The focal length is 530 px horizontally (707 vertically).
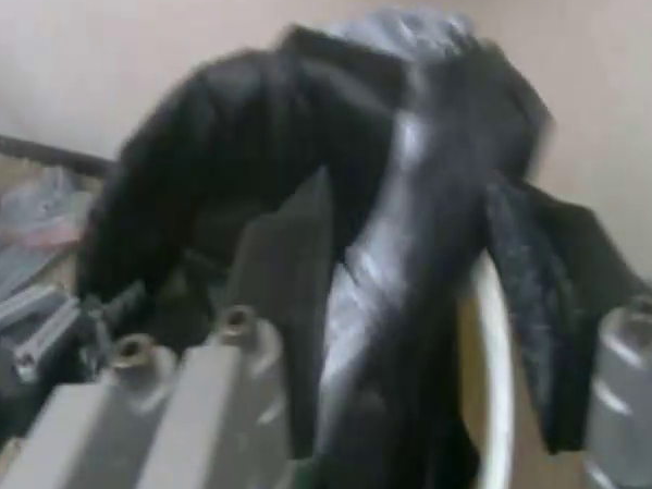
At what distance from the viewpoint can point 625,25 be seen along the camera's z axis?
40.6cm

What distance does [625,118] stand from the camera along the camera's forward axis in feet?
1.521

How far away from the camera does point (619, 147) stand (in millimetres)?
487

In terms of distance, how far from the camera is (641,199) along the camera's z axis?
1.696 ft

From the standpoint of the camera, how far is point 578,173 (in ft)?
1.753

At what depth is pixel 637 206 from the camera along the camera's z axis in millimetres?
526
